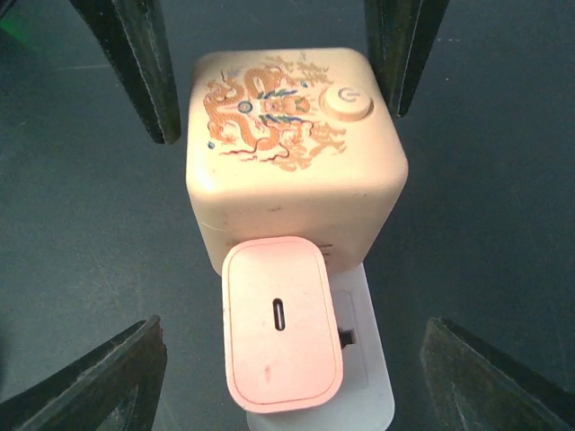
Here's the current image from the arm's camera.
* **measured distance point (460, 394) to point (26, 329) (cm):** 17.2
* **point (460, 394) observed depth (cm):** 7.2
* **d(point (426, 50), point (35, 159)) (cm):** 21.4
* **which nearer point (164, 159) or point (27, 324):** point (27, 324)
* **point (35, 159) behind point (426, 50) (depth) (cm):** 11.4
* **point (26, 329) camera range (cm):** 15.5
